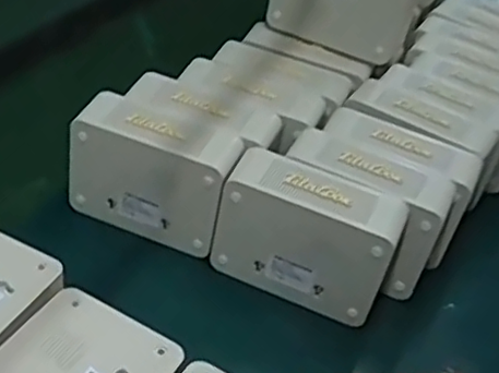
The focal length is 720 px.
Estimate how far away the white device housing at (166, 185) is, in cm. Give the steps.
Endpoints: (69, 146), (220, 196)
True size: about 14.0 cm
Size in the image = sqrt((220 - 69)^2 + (196 - 146)^2) = 159 px
Distance = focal length * true size / size in the image = 720 * 14.0 / 159 = 63.4 cm
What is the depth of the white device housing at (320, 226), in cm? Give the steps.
Endpoints: (220, 203), (389, 268)
True size: about 15.0 cm
Size in the image = sqrt((389 - 220)^2 + (268 - 203)^2) = 181 px
Distance = focal length * true size / size in the image = 720 * 15.0 / 181 = 59.7 cm
